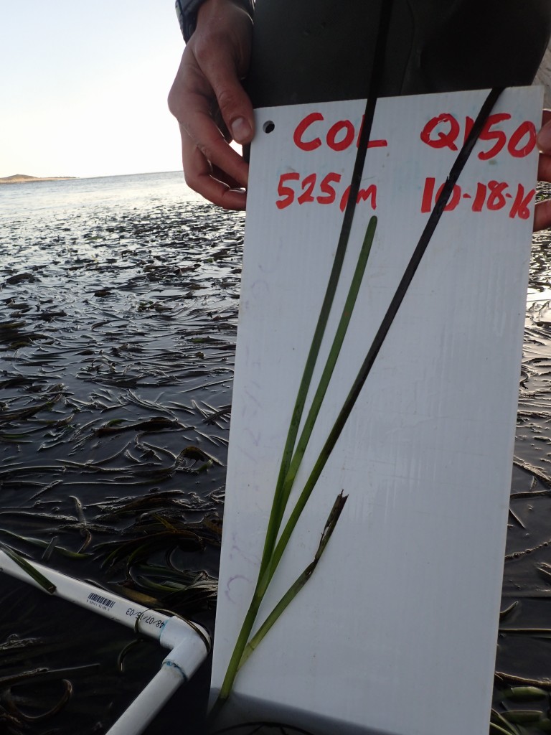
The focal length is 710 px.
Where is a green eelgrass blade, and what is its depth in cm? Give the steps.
Location: (285, 463)
Endpoints: (212, 713), (374, 217)
Apparent span = sqrt((374 - 212)^2 + (713 - 217)^2) = 522 px
Actual span: about 38.2 cm
Depth = focal length * actual span / apparent span = 710 * 38.2 / 522 = 52.0 cm
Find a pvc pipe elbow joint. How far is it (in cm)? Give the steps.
Location: (184, 645)
Endpoints: (175, 617), (193, 673)
Apparent span = sqrt((193 - 175)^2 + (673 - 617)^2) = 59 px
Actual span: about 4.9 cm
Depth = focal length * actual span / apparent span = 710 * 4.9 / 59 = 59.0 cm
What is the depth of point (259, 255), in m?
0.525
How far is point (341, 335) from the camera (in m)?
0.502
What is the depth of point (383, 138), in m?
0.488
